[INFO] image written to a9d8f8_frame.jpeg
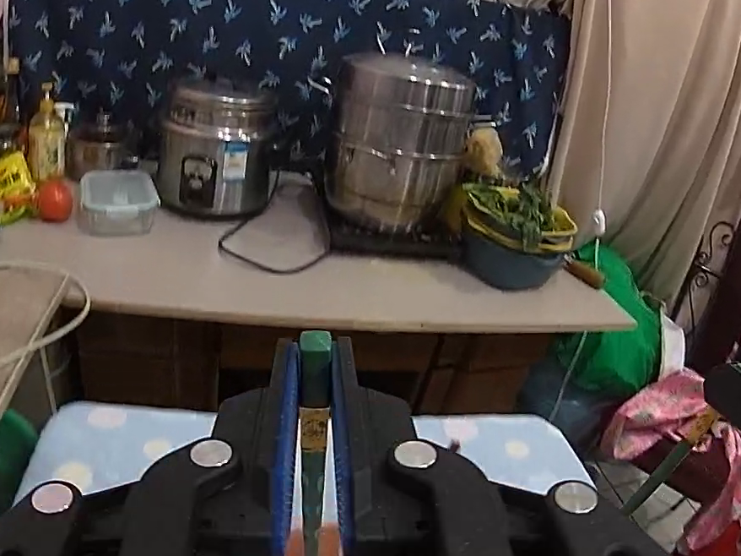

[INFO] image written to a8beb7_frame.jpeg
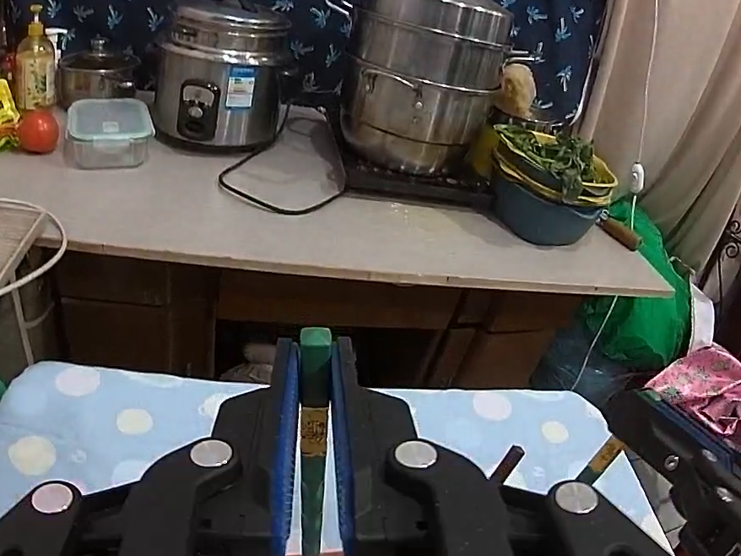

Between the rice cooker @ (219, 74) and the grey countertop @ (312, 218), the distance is 0.295 metres.
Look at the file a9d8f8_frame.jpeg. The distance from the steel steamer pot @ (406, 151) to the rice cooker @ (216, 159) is 0.360 metres.
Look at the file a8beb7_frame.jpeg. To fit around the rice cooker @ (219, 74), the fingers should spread 0.225 metres.
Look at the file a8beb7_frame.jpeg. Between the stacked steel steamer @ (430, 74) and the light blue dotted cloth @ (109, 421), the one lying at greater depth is the stacked steel steamer.
